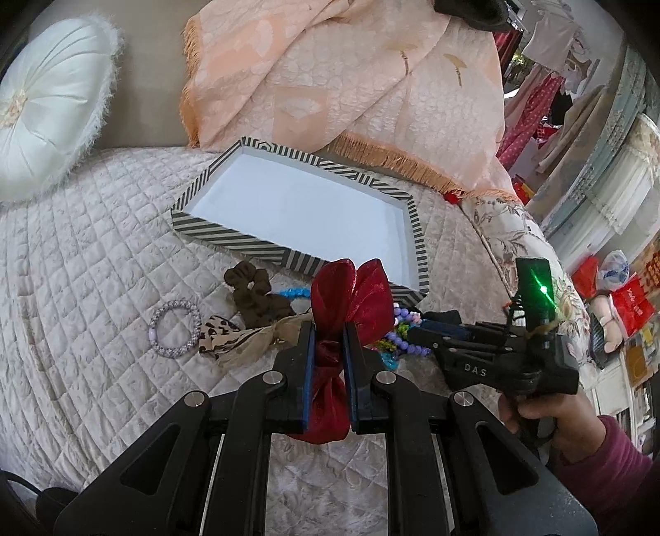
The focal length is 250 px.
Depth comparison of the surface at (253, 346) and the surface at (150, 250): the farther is the surface at (150, 250).
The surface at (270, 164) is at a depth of 415 mm.
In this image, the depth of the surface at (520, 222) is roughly 527 mm.
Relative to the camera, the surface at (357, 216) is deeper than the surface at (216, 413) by 333 mm.
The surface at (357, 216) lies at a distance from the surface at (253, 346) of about 269 mm.
